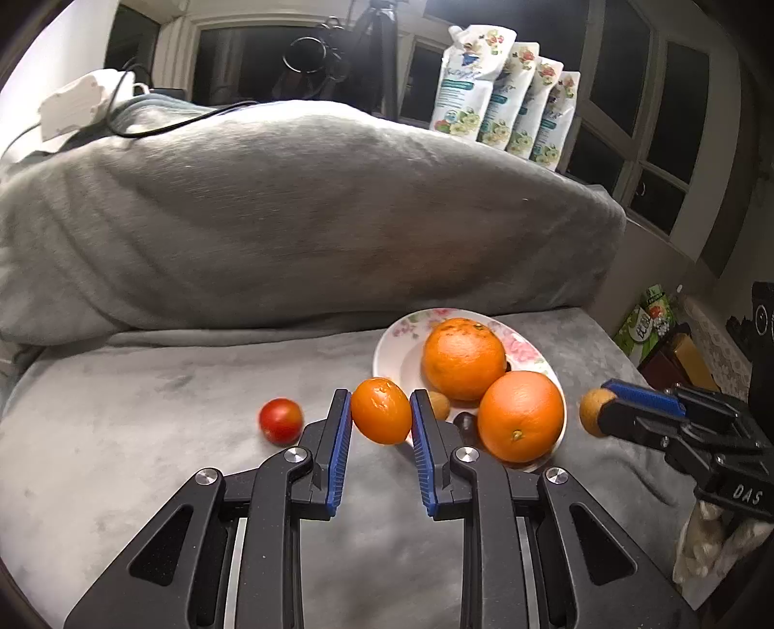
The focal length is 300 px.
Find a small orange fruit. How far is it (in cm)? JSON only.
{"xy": [381, 411], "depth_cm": 10.9}
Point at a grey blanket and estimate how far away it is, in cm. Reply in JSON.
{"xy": [144, 415], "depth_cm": 17.2}
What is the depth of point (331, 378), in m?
0.246
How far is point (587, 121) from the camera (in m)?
0.940
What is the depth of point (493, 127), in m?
0.382
